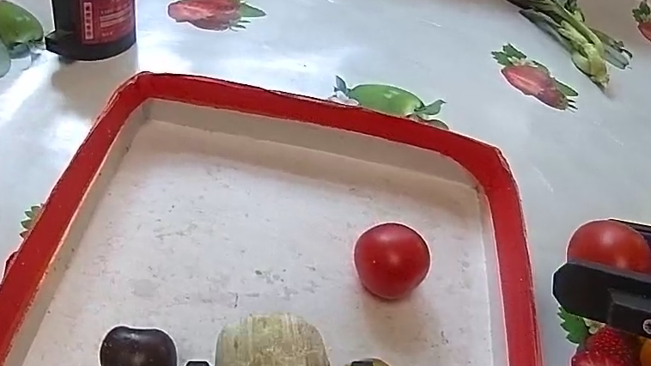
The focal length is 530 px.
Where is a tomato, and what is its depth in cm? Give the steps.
Position in the image: (391, 260)
Edges: (392, 222), (392, 301)
Size in pixels = 301 - 222 = 79 px
Actual size ≈ 3.3 cm
Distance = focal length * actual size / size in pixels = 530 * 3.3 / 79 = 22.1 cm
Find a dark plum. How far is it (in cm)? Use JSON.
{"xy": [137, 363], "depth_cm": 17.3}
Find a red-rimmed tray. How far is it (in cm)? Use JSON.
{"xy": [509, 228], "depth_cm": 23.9}
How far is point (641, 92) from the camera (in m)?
0.422
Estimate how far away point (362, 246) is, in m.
0.218
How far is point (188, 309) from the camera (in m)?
0.213
